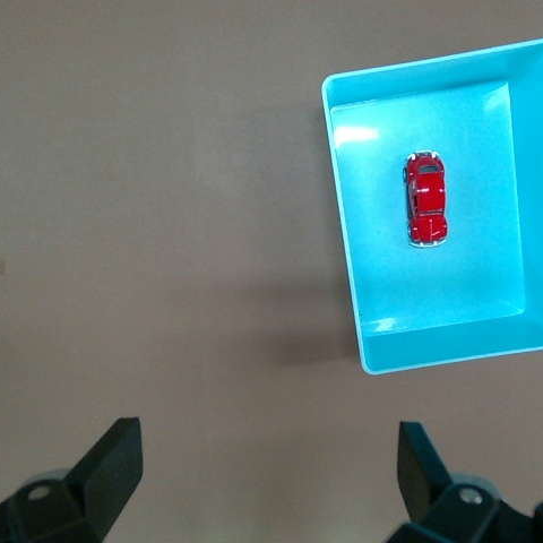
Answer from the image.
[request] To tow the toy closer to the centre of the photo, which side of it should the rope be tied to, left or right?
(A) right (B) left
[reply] (B) left
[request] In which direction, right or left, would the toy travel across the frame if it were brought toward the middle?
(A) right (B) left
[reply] (B) left
